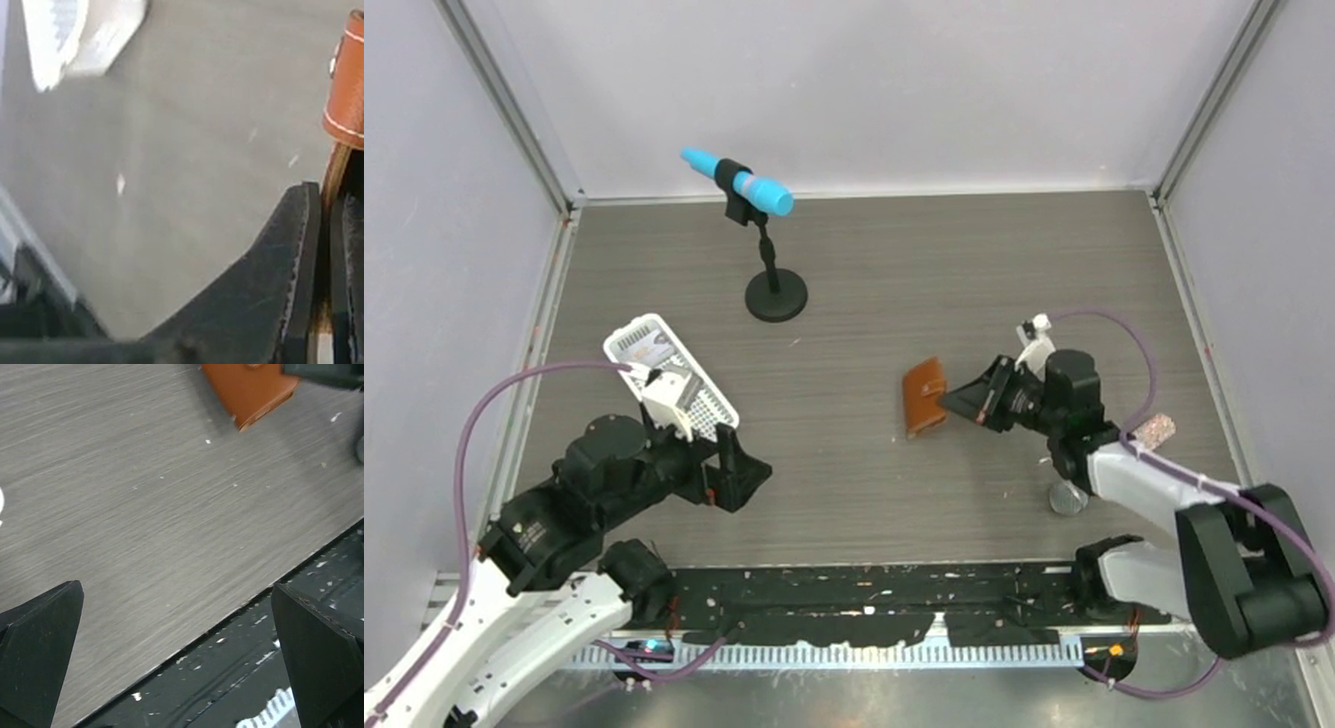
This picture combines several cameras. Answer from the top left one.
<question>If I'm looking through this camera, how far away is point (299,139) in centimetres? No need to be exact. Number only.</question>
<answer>31</answer>
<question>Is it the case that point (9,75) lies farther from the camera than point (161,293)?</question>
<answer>yes</answer>
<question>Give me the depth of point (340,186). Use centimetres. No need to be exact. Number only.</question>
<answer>14</answer>
